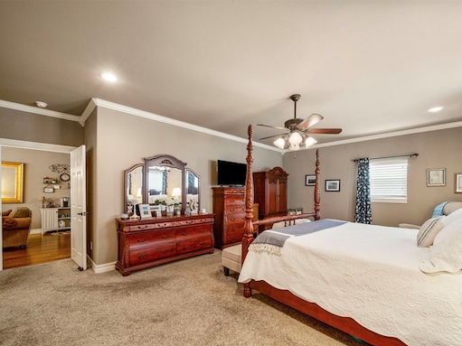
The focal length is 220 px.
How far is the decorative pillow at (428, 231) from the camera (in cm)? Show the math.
Edge pixels: (441, 216), (421, 247)
Real size ≈ 34.2 cm
Size in the image = √((441 - 421)² + (247 - 216)²) = 37 px
Depth = focal length · real size / size in the image = 220 · 34.2 / 37 = 203.4 cm
